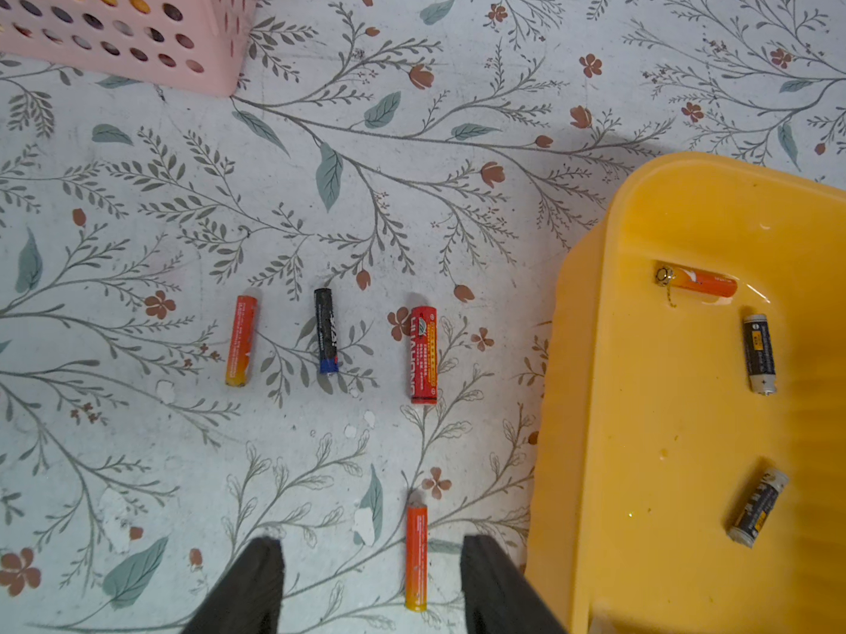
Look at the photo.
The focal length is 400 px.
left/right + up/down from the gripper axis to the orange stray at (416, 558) 1.6 cm to the right; 8.7 cm down
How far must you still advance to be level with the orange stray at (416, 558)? 6.0 cm
